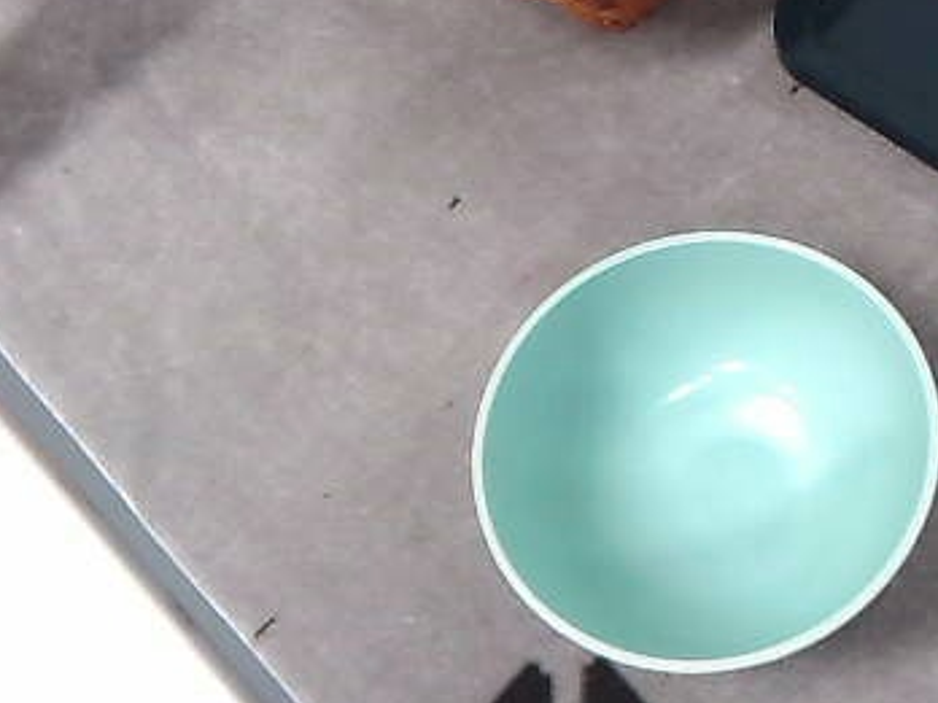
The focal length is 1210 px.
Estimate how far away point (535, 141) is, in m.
0.428
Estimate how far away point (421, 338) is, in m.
0.410
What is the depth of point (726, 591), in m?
0.344
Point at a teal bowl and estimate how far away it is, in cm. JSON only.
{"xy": [710, 426], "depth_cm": 36.6}
